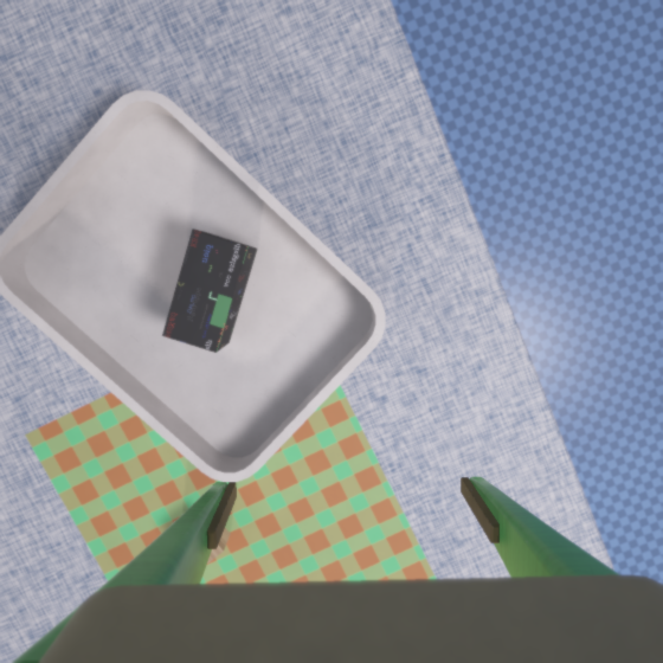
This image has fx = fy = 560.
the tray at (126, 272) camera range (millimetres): 398
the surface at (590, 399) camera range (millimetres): 1094
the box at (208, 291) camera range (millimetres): 351
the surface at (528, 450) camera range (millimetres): 415
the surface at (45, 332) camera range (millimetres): 372
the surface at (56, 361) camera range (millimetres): 409
